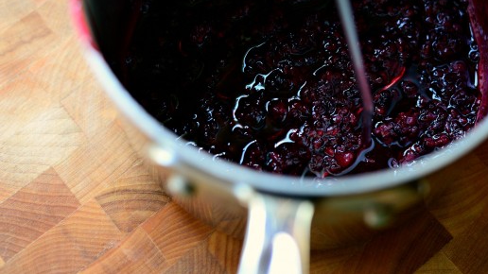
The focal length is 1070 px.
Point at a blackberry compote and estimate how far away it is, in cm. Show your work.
Pixel: (291, 45)
Endpoints: (135, 31), (481, 59)
Size in pixels = sqrt((481 - 135)^2 + (59 - 31)^2) = 347 px
True size ≈ 15.0 cm
Distance from the camera = focal length * true size / size in pixels = 1070 * 15.0 / 347 = 46.3 cm
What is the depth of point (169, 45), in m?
0.461
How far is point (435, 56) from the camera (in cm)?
46.2
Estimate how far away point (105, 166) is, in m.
0.467
